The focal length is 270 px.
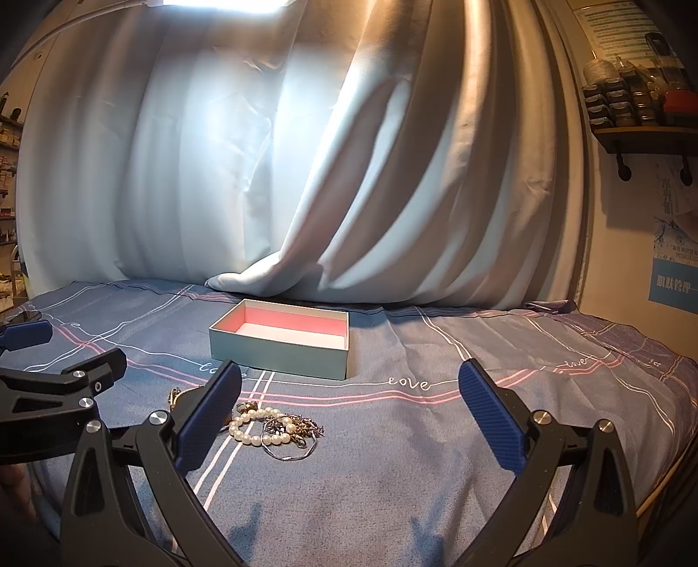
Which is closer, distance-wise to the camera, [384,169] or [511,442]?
[511,442]

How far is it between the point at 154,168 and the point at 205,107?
7.37 inches

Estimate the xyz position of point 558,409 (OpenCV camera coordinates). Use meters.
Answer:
(0.255, 0.154, 0.223)

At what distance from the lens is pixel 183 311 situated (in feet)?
1.618

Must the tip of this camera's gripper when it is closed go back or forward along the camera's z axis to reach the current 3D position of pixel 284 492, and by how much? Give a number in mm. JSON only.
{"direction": "forward", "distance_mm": 19}

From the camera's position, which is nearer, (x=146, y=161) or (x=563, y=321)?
(x=146, y=161)

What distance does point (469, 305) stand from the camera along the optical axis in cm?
71.4

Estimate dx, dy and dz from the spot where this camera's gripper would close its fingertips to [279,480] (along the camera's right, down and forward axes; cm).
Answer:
(-5.4, 11.6, 3.1)

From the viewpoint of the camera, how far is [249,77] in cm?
46.8

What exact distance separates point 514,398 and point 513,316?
2.239 feet

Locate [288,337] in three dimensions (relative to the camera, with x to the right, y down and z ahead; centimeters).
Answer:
(-10.4, 9.7, 45.6)

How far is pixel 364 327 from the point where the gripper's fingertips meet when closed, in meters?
0.412

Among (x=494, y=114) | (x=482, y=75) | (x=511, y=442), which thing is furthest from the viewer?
(x=494, y=114)

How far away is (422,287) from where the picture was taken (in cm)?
64.0

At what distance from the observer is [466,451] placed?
0.656 ft

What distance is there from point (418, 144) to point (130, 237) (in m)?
0.774

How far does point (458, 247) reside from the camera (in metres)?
0.602

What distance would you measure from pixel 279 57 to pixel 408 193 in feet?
1.529

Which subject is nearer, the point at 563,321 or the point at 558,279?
the point at 563,321

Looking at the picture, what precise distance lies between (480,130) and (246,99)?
1.796 ft

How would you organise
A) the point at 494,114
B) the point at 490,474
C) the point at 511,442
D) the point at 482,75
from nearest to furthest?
the point at 511,442, the point at 490,474, the point at 482,75, the point at 494,114

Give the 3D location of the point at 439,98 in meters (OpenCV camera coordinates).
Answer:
(0.205, -0.411, 0.476)

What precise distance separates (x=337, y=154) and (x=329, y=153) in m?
0.015

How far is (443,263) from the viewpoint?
2.021 ft

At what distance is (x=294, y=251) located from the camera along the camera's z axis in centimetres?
51.0

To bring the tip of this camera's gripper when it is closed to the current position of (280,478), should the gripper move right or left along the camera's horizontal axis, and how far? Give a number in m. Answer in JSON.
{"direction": "left", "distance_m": 0.054}

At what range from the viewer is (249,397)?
27.8 cm
